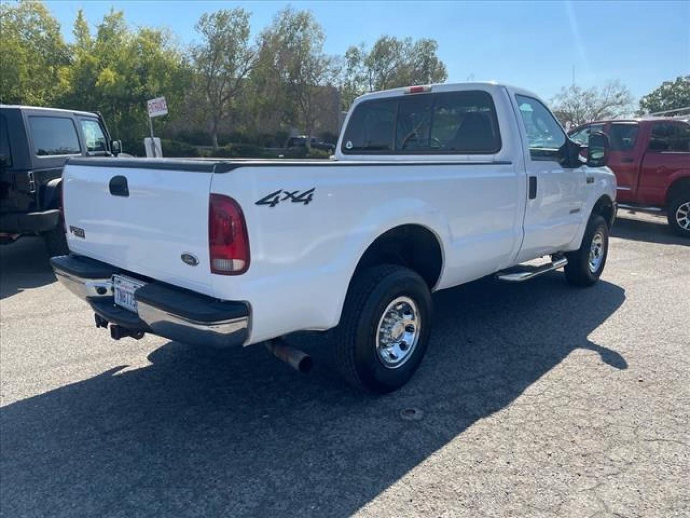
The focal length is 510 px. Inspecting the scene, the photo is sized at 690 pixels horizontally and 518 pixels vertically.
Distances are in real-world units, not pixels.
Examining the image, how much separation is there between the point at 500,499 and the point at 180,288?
1916 millimetres

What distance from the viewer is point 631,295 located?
18.6ft

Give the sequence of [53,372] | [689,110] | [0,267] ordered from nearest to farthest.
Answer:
[53,372] → [0,267] → [689,110]

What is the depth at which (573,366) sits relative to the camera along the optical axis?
12.6 feet

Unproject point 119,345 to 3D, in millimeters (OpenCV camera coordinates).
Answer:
(-1898, 728, 4305)

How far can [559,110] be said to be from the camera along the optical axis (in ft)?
135

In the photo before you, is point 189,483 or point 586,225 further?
point 586,225

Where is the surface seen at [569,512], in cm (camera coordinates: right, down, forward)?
(103, 116, 234)

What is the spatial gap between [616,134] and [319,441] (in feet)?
32.1

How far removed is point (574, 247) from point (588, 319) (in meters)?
0.88

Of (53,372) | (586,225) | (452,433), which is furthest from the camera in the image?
(586,225)

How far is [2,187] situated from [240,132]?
36245 mm

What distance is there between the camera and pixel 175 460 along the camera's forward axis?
2748 millimetres

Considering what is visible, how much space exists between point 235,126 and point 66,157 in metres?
35.5

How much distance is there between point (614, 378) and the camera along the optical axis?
3641 millimetres

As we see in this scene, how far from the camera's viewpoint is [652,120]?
31.4 feet

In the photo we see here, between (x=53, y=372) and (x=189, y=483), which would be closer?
(x=189, y=483)

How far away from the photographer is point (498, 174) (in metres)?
3.93

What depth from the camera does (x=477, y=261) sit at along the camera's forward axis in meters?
3.90

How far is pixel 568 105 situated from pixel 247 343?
45563 mm

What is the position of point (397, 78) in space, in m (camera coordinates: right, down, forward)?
(4.64, -15.82, 44.84)

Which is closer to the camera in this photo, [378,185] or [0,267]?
[378,185]

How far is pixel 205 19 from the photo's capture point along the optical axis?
3519 centimetres
